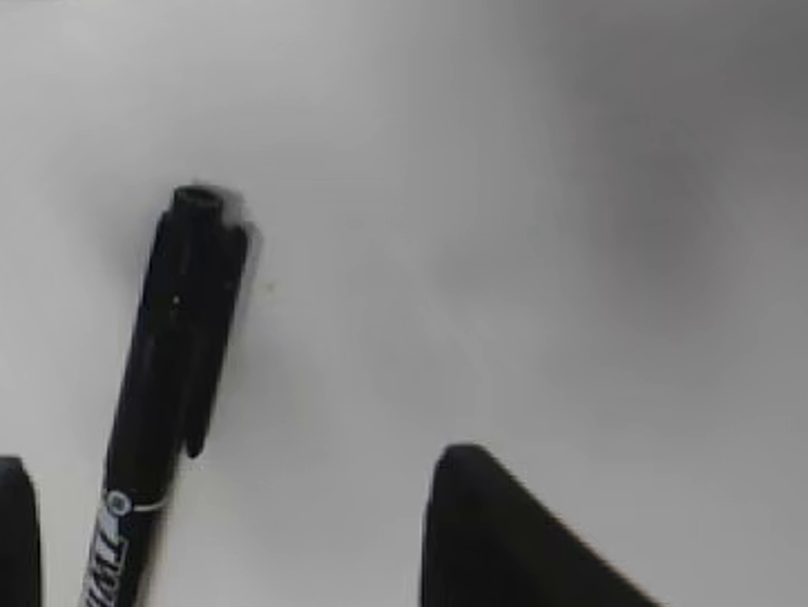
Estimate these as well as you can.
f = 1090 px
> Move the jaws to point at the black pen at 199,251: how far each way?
0.4 centimeters left, 1.8 centimeters up
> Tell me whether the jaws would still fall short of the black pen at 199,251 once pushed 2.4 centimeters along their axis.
Yes
